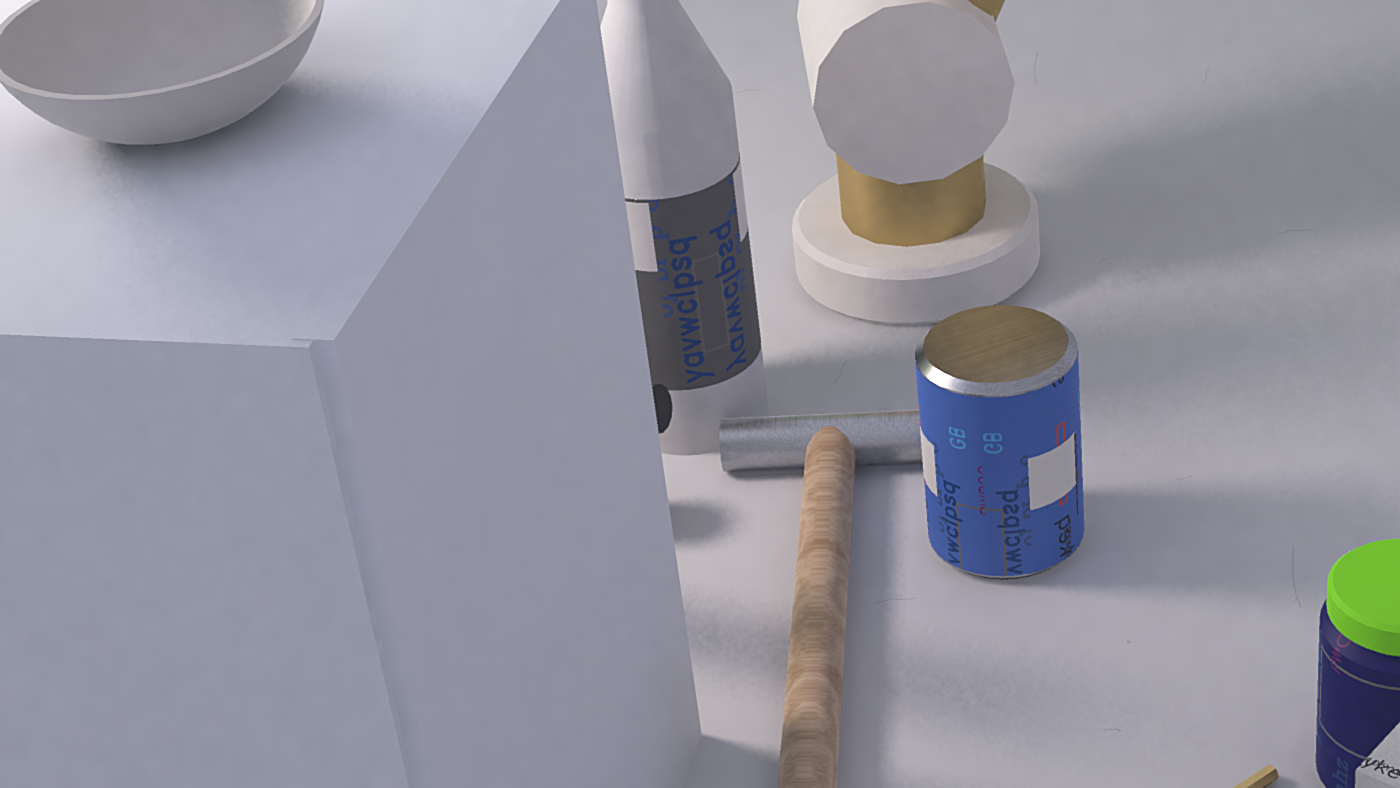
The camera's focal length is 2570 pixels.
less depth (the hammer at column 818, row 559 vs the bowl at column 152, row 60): bowl
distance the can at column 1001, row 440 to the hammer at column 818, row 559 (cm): 10.4
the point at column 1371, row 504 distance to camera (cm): 121.8
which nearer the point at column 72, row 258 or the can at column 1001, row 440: point at column 72, row 258
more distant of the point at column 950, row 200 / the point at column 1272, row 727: point at column 950, row 200
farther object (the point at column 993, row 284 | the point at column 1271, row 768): point at column 993, row 284
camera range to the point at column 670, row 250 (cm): 124.9
